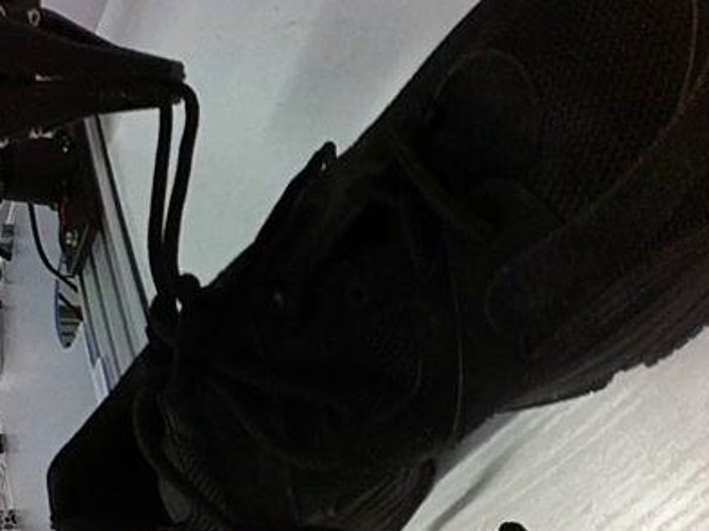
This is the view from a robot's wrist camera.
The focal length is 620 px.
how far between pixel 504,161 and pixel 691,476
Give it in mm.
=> Roughly 103 mm
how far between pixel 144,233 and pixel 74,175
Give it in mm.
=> Roughly 142 mm
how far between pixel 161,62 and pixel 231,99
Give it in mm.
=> Roughly 180 mm
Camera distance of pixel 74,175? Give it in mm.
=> Roughly 507 mm
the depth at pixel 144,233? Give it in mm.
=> Roughly 423 mm
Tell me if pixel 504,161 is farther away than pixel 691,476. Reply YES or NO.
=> NO
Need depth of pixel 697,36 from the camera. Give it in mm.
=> Roughly 97 mm
